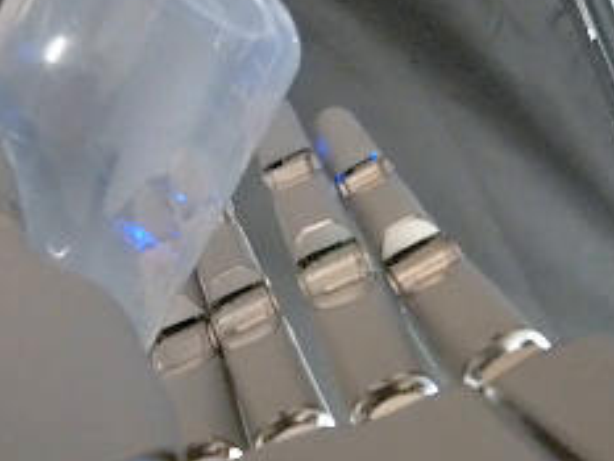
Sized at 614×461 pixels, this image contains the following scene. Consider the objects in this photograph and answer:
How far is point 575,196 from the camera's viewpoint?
62.4 centimetres

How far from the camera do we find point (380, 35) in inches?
20.83

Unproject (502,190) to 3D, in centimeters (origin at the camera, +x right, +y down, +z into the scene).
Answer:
(17.9, -3.2, 59.8)

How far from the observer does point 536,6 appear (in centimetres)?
56.5

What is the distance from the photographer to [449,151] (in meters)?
0.572

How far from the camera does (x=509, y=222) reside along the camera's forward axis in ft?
1.995

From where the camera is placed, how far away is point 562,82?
1.941 ft

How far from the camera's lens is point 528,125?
59.1 centimetres

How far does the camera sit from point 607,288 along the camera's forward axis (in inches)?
26.02

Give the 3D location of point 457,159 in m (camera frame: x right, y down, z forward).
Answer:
(0.133, -0.058, 0.576)

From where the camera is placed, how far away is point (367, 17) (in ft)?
1.713

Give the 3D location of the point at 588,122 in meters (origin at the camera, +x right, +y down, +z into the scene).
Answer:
(0.258, -0.090, 0.611)
